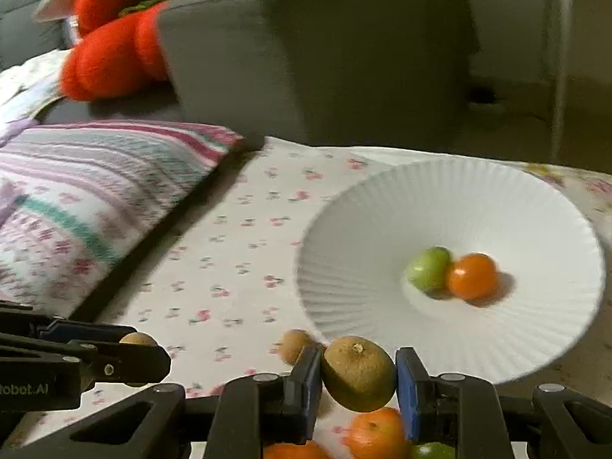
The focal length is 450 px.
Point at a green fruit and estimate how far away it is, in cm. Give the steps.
Position in the image: (427, 272)
Edge pixels: (422, 292), (432, 248)
Span in the image = √((432 − 422)² + (292 − 248)²) = 45 px
Real span ≈ 3.2 cm
Depth = focal length × real span / span in the image = 450 × 3.2 / 45 = 32.0 cm
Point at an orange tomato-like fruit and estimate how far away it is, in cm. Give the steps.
Position in the image: (471, 277)
Edge pixels: (446, 277), (497, 277)
Span in the image = 497 − 446 = 51 px
Real span ≈ 3.6 cm
Depth = focal length × real span / span in the image = 450 × 3.6 / 51 = 31.8 cm
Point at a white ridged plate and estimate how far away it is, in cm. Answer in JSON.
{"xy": [464, 206], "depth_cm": 36.2}
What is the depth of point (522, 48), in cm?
107.4
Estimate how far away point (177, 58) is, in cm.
47.3
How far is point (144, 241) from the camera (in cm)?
41.7
